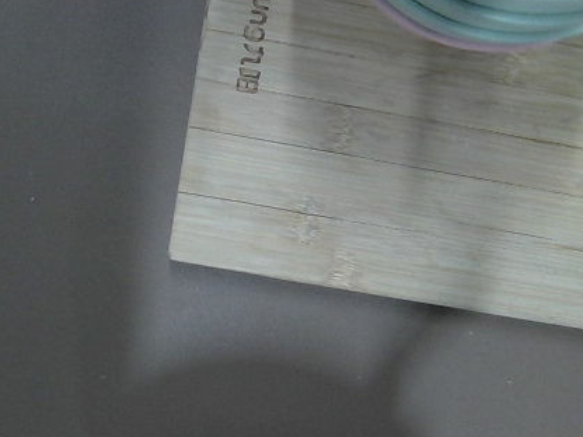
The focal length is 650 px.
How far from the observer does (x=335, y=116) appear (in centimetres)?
30.3

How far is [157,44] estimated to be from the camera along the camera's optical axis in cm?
30.8

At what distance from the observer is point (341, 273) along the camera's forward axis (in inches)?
12.38

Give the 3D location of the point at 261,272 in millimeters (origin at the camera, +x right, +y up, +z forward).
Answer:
(-15, -26, 312)

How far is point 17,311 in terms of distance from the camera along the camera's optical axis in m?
0.322

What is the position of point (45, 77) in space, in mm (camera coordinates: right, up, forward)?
(-118, 68, 307)

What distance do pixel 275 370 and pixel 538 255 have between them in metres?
0.142

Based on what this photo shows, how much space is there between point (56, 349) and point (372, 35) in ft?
0.720

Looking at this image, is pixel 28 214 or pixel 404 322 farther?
pixel 404 322

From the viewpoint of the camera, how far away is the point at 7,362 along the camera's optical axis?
32.5cm

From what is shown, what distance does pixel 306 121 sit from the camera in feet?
0.993

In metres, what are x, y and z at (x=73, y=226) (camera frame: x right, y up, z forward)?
(-0.109, -0.004, 0.318)

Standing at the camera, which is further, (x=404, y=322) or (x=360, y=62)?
(x=404, y=322)

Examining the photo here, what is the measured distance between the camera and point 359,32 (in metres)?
0.299

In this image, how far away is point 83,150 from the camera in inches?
12.32

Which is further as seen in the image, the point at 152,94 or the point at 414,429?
the point at 414,429

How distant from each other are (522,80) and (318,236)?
0.118 m

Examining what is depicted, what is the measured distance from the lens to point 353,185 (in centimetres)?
30.9

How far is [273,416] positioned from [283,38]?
19.1cm

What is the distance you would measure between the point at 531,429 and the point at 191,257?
0.203 metres

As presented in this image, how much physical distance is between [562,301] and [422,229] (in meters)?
0.079
